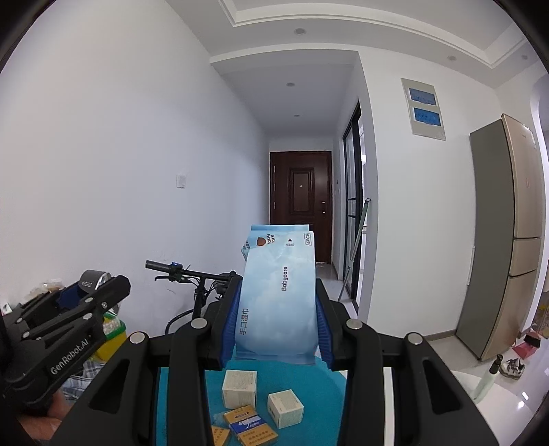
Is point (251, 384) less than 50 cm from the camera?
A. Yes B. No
A.
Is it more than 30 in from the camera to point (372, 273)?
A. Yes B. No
A.
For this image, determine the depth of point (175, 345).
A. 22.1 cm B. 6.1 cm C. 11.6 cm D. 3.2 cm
B.
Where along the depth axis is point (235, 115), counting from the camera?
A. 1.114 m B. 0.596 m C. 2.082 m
C.
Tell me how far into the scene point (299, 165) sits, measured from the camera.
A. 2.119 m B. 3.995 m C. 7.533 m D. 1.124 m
B.
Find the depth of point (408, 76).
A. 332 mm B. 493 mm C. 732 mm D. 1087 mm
D.
